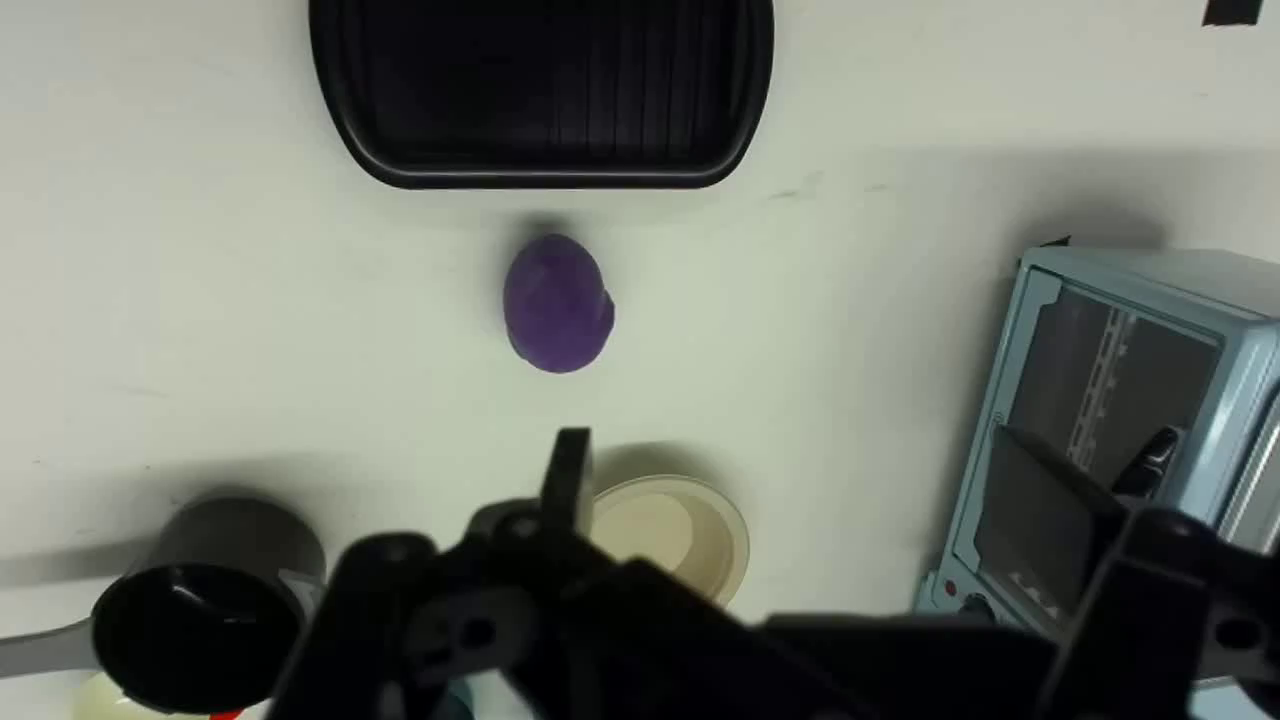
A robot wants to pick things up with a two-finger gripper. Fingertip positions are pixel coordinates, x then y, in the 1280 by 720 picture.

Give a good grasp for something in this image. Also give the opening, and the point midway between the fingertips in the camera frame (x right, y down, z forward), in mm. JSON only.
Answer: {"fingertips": [[687, 530], [740, 488]], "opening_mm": 54, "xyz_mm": [56, 118, 580]}

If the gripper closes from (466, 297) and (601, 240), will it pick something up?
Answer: No

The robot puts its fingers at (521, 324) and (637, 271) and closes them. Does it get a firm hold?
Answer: No

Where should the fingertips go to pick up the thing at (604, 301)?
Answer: [[488, 331], [619, 277]]

